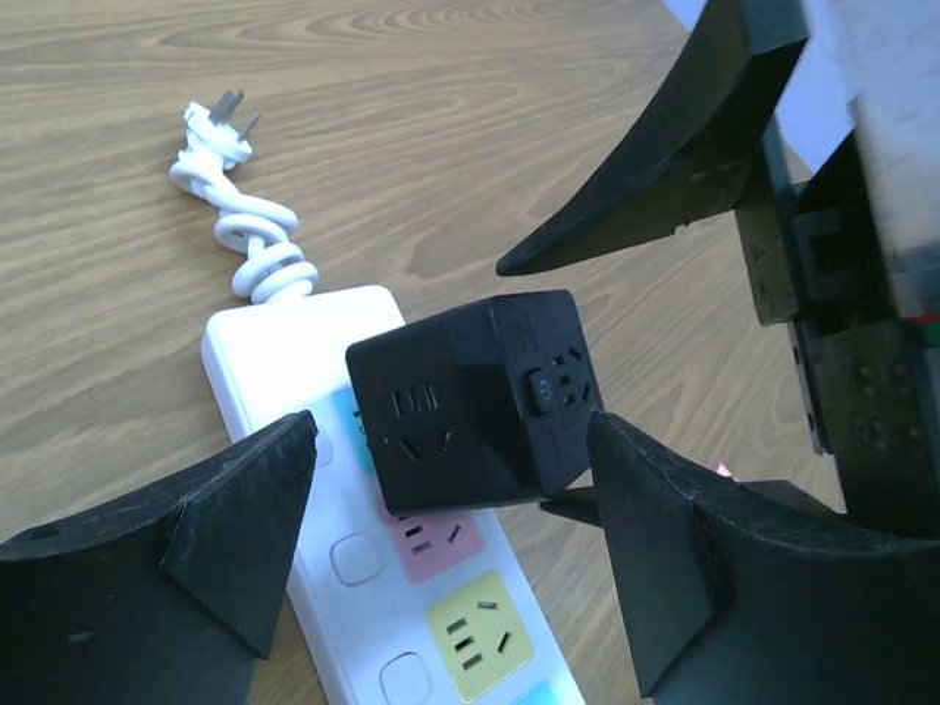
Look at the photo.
[request] To reach the white power strip at (416, 608), which vertical direction in the picture must the black cube plug adapter at (478, 395) travel?
Options: down | up
[reply] down
[request] Can you tell if the white power strip at (416, 608) is to the left of your hand?
Options: Yes | No
[reply] Yes
